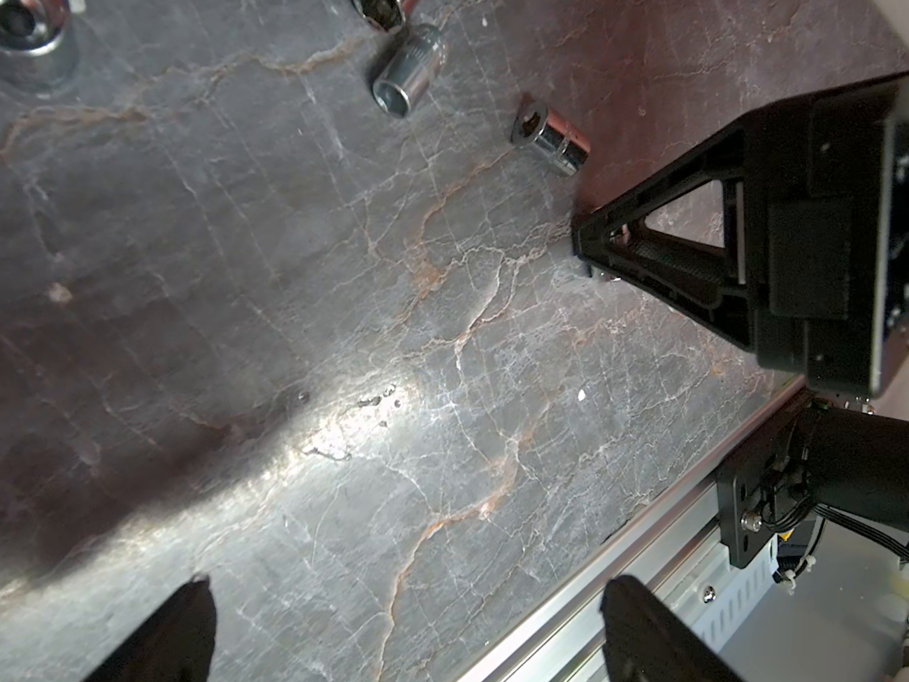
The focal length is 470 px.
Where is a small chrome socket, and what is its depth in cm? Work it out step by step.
Location: (541, 129)
Edge pixels: (516, 117), (587, 158)
Size in the image = sqrt((587 - 516)**2 + (158 - 117)**2) = 82 px
Actual size ~ 3.1 cm
Depth = focal length * actual size / size in the image = 470 * 3.1 / 82 = 17.8 cm
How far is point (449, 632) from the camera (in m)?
0.19
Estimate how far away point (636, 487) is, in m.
0.25
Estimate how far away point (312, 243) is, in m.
0.14
